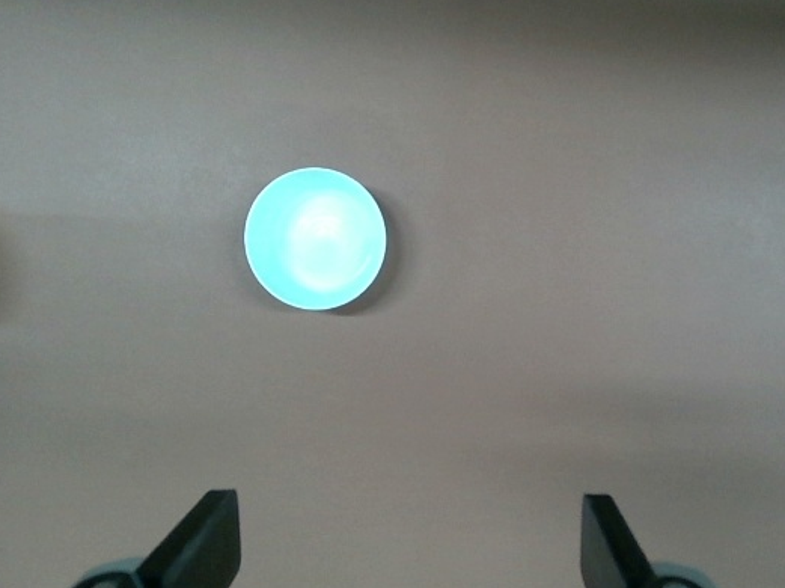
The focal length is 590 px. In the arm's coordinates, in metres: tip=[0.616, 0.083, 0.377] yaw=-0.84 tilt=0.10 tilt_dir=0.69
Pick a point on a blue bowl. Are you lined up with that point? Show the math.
Blue bowl: at (315, 235)
Going straight down, the gripper lands at: (437, 350)
Gap right in the image ≈ -0.109 m
Gap up in the image ≈ 0.107 m
Image right, in the arm's axes = (cos(yaw), sin(yaw)) = (cos(-0.84), sin(-0.84)) = (0.667, -0.745)
Image up, in the arm's axes = (-sin(yaw), cos(yaw)) = (0.745, 0.667)
Move = gap right × image right + gap up × image up = -0.109 × (0.667, -0.745) + 0.107 × (0.745, 0.667) = (0.007, 0.153) m
Goal = tip + move = (0.616, 0.083) + (0.007, 0.153) = (0.623, 0.236) m
Length of the move = √(0.007² + 0.153²) = 0.153 m
Lined up (within 0.02 m)? 0.153 ≥ 0.02, so no
